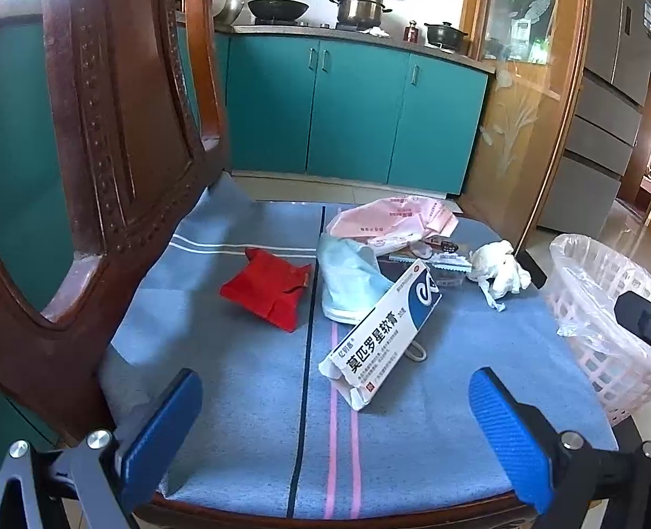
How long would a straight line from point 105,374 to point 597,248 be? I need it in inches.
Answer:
24.3
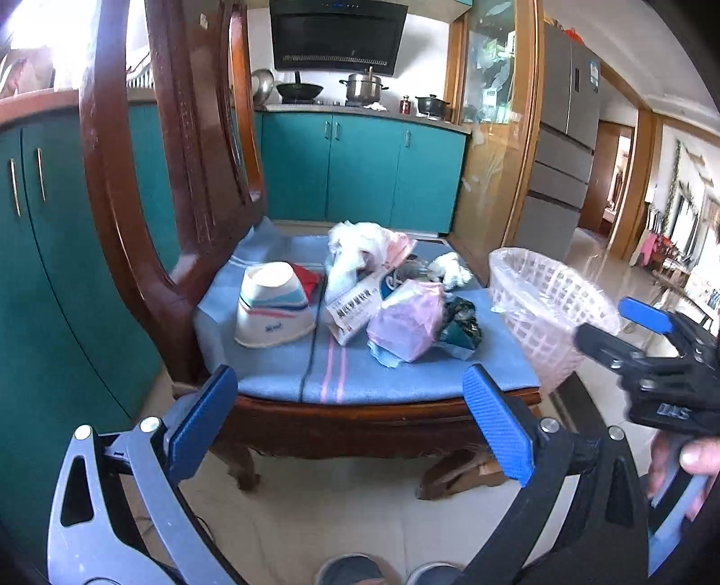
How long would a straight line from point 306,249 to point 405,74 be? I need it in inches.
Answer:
77.7
